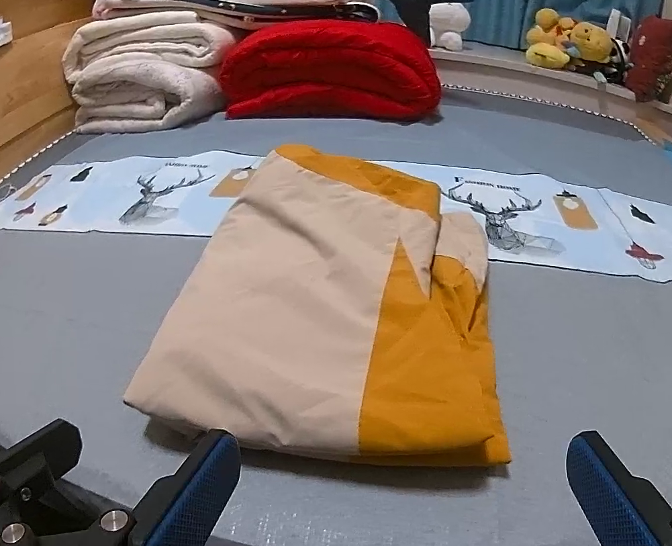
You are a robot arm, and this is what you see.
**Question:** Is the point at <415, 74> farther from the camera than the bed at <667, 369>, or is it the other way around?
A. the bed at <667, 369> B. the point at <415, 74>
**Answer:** B. the point at <415, 74>

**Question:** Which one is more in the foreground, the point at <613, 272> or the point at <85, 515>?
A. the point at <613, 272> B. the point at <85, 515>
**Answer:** B. the point at <85, 515>

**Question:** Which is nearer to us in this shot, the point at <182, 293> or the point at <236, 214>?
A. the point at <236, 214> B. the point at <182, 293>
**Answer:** B. the point at <182, 293>

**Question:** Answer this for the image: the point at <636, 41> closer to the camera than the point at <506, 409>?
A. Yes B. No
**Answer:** B. No

